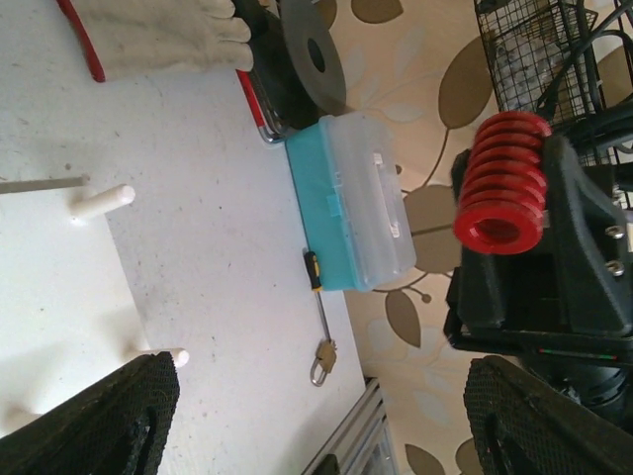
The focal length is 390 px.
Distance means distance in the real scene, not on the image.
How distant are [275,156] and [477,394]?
0.523 m

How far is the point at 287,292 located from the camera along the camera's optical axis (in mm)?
534

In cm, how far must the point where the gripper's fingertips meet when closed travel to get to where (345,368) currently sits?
57.3

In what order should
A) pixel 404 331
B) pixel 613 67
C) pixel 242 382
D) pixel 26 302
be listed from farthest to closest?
pixel 404 331 > pixel 613 67 > pixel 242 382 > pixel 26 302

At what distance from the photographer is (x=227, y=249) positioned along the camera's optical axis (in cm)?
44.7

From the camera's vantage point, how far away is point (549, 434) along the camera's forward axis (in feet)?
0.203

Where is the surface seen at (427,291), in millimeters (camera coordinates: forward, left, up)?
(689, -188, -88)

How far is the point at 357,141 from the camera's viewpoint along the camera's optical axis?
563 millimetres

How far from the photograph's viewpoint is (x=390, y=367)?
73.9 cm

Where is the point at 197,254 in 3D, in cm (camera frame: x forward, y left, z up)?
(40.3, 13.1, -1.3)

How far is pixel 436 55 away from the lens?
62.9 centimetres

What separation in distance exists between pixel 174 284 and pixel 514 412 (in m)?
0.347

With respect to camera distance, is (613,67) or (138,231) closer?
(138,231)

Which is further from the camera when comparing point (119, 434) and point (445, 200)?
point (445, 200)

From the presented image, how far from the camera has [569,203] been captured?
124 millimetres

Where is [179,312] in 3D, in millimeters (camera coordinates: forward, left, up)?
(370, 138, -67)

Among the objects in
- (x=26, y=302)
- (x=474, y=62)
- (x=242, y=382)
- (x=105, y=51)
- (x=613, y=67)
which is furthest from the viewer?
(x=474, y=62)

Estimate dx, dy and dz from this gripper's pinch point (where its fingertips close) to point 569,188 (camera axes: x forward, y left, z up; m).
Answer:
(0.029, -0.080, 0.051)

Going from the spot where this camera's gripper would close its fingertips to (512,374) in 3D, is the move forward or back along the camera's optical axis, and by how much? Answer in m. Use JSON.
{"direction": "back", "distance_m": 0.019}

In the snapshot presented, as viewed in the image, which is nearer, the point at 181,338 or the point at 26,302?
the point at 26,302

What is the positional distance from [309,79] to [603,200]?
0.505 meters

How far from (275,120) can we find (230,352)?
339 millimetres

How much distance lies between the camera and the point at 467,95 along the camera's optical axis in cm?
61.4

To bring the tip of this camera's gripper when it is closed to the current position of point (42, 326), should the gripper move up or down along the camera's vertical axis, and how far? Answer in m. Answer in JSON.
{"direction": "down", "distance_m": 0.022}

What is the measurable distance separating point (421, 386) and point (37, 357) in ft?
2.055

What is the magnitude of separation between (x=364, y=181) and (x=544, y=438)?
511 millimetres

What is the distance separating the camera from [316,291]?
0.595 m
